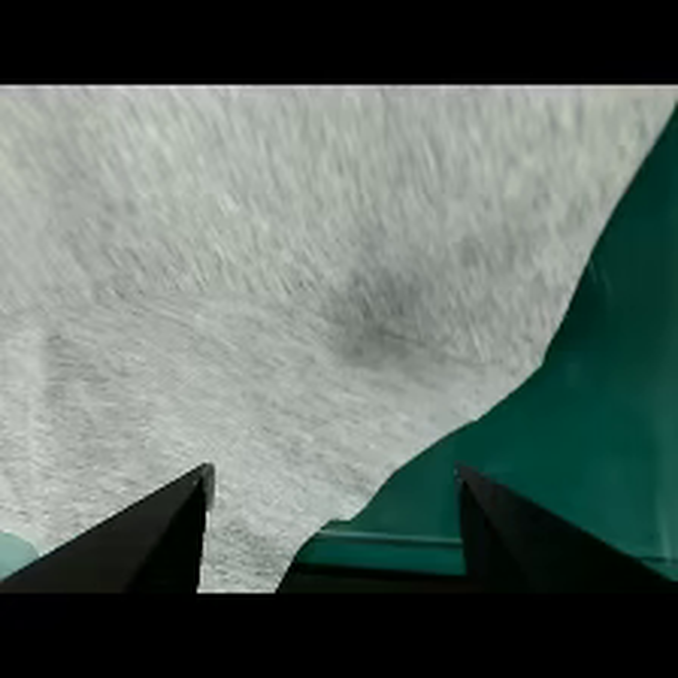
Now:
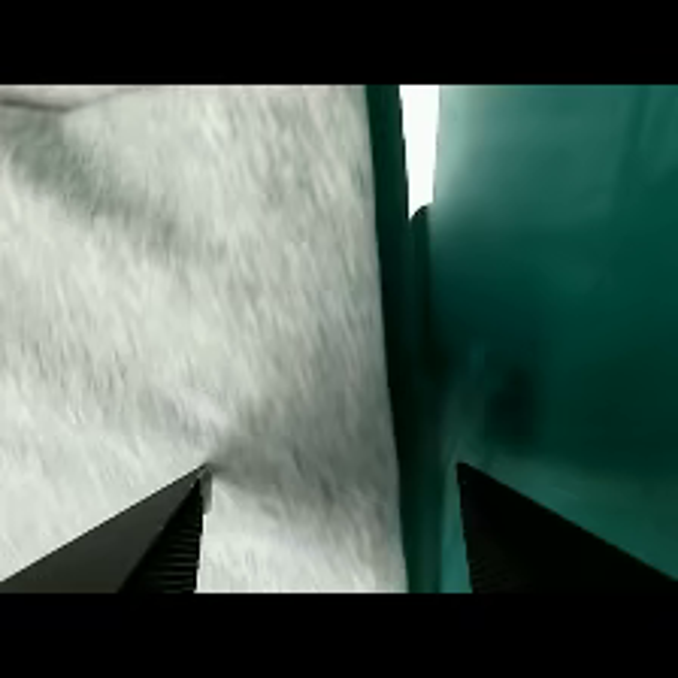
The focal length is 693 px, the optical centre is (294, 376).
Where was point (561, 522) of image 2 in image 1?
on the gripper
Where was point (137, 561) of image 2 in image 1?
on the gripper
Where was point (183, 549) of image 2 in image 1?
on the gripper
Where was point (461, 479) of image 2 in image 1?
on the gripper
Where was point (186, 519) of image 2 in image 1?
on the gripper
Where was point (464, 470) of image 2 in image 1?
on the gripper
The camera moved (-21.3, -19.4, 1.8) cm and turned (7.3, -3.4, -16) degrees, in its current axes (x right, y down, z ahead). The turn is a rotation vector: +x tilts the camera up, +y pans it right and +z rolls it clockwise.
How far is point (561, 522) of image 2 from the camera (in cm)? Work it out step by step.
In image 1: it moves with the camera, so can't triangulate
Estimated depth ~ 12.8 cm
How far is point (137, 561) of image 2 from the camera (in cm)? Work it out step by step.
In image 1: it moves with the camera, so can't triangulate
Estimated depth ~ 12.1 cm
